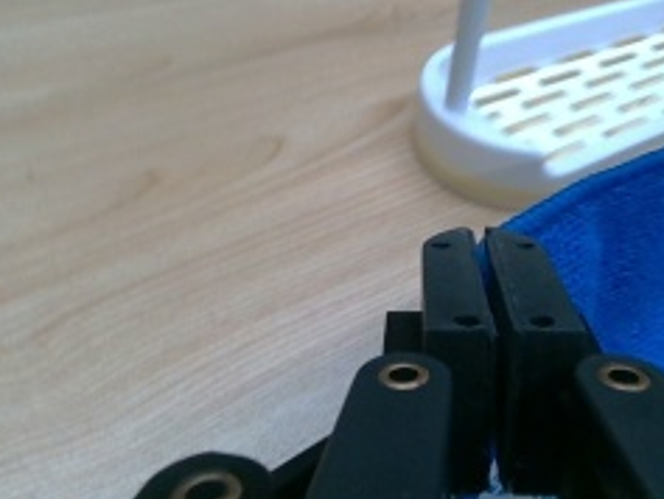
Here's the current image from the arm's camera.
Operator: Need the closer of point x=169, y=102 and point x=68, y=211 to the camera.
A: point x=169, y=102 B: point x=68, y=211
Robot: B: point x=68, y=211
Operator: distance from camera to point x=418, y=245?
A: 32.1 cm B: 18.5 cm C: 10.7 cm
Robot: B: 18.5 cm
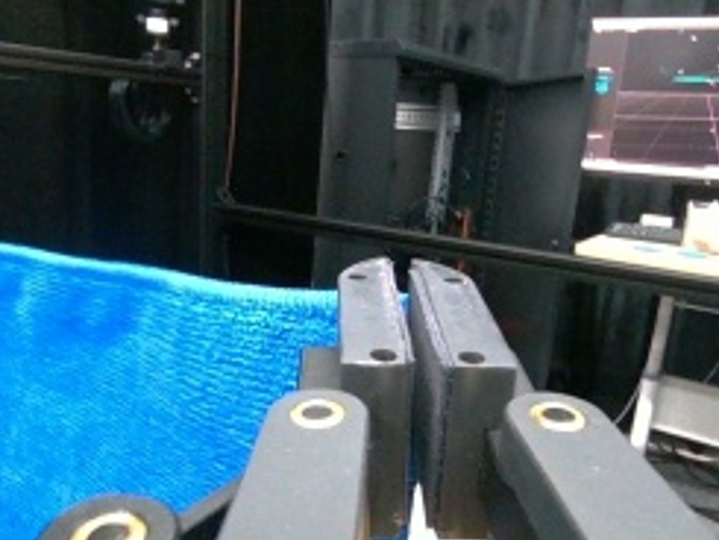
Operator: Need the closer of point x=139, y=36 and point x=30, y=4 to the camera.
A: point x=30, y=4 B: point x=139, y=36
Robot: A: point x=30, y=4
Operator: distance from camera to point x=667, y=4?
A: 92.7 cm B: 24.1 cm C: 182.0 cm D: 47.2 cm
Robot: C: 182.0 cm
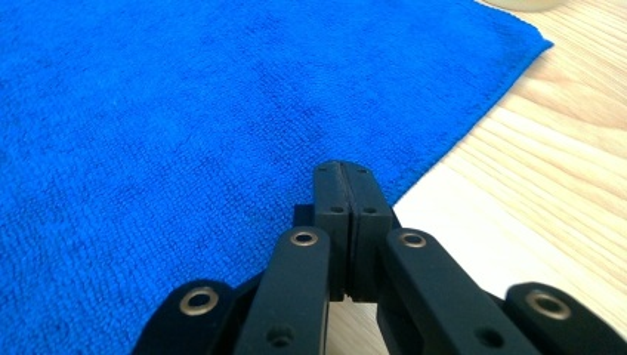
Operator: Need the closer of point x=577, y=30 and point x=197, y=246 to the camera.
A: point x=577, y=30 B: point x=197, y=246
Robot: B: point x=197, y=246
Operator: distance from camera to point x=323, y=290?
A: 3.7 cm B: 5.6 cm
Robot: B: 5.6 cm
